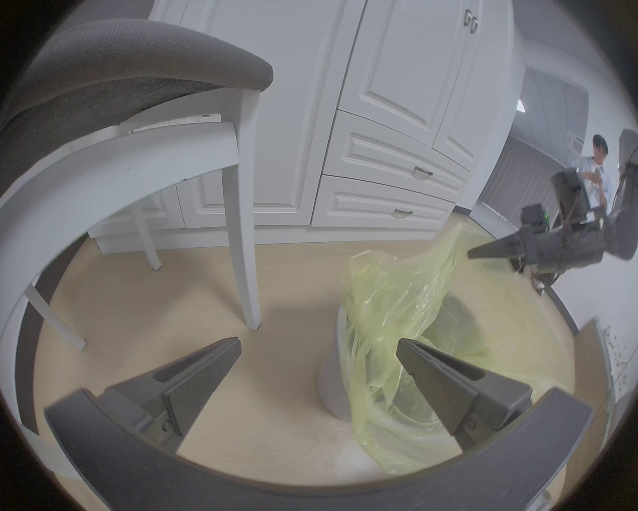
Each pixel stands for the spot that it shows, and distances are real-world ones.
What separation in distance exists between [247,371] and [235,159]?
1.194 ft

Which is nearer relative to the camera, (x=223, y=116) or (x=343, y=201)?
(x=223, y=116)

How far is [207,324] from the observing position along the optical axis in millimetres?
341

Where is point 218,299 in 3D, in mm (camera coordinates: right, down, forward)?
(-257, 111, 399)

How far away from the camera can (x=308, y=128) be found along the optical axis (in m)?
0.374

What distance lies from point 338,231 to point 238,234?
49.9cm

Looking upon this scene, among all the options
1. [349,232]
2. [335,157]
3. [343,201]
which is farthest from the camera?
[349,232]

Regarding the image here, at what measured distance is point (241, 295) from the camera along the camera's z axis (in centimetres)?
28.4

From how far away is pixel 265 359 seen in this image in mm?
321

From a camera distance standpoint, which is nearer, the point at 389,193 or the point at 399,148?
the point at 399,148

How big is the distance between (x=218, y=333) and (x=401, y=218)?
77.9 cm

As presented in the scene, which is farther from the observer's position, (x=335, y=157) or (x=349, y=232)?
(x=349, y=232)

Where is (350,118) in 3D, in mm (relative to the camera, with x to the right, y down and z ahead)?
(83, -361, 377)

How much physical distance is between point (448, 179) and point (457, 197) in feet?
0.615

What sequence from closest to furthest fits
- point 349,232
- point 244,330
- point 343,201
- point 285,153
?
point 244,330 → point 285,153 → point 343,201 → point 349,232

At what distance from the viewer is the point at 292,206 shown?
52.1cm

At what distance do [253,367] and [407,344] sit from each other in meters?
0.336

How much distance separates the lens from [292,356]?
1.114 ft

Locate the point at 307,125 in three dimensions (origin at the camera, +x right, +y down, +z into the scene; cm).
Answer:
(-2.8, -32.5, 36.8)

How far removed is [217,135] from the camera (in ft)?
0.354

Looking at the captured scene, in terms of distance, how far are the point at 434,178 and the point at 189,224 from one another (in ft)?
3.012

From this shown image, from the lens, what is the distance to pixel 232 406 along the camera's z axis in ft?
0.769

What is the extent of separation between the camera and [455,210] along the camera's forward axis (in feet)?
5.780
